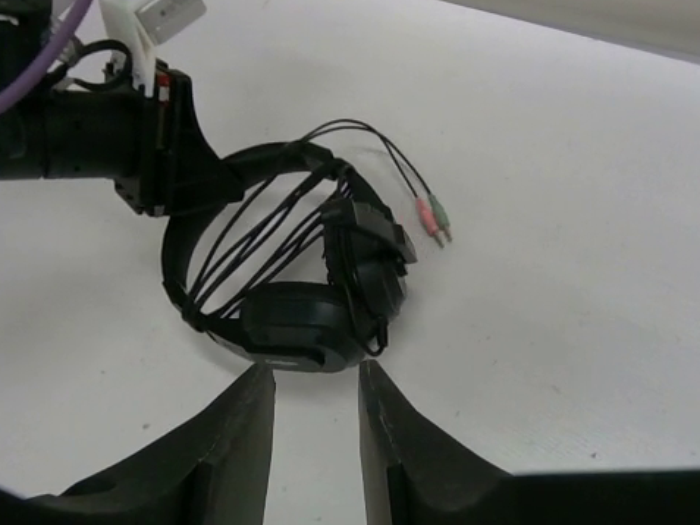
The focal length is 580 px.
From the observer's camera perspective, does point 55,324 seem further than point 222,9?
No

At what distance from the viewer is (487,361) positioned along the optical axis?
401 mm

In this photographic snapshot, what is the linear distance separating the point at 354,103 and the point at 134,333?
29.1 centimetres

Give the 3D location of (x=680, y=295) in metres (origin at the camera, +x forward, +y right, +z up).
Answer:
(0.391, 0.221, -0.022)

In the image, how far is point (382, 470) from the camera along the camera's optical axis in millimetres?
81

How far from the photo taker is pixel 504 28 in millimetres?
555

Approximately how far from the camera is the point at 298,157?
1.459 ft

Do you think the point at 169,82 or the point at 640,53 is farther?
the point at 640,53

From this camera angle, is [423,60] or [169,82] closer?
[169,82]

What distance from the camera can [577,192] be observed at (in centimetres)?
44.9

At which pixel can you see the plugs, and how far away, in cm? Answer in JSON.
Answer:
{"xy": [432, 219], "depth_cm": 46.7}

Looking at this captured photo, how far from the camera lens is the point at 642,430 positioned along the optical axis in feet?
1.17

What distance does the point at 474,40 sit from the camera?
1.830ft

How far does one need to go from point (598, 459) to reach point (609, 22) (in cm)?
38.7

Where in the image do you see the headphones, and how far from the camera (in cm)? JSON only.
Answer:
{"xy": [289, 257], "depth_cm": 45.2}

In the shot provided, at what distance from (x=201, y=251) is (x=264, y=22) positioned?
0.970 ft

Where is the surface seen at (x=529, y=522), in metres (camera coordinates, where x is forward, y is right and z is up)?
(0.031, 0.010, -0.014)

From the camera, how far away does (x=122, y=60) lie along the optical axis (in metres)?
0.37

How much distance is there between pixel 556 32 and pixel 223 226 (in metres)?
0.34
